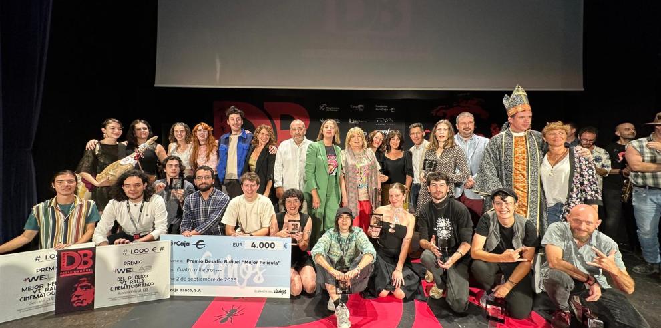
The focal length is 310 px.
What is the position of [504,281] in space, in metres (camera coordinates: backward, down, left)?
(-2.60, 0.98, -1.45)

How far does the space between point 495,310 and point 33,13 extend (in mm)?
5244

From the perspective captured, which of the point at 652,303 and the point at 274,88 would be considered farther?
the point at 274,88

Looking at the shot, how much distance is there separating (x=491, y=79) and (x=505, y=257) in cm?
388

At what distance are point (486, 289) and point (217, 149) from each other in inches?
136

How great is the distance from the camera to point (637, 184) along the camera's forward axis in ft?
10.9

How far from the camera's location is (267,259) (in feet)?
8.97

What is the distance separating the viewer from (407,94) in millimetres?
5750

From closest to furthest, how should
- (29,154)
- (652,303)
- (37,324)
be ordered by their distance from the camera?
(37,324), (652,303), (29,154)

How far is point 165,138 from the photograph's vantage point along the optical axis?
597 centimetres

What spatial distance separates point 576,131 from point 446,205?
4.12 meters

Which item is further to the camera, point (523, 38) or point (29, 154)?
point (523, 38)

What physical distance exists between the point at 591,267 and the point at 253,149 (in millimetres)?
3477

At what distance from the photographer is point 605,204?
4098mm

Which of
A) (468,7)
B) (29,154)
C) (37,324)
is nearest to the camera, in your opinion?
(37,324)

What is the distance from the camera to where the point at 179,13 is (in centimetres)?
535

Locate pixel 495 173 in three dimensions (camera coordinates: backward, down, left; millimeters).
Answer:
(-2906, 87, -1541)

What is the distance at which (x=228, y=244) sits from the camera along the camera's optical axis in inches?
108

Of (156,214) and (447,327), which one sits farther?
(156,214)

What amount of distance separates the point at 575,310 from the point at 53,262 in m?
3.97

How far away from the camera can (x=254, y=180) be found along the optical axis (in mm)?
2994

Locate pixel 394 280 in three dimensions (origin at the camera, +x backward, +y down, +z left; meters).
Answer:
(-2.80, 1.05, -0.58)

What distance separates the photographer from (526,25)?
5.16 meters
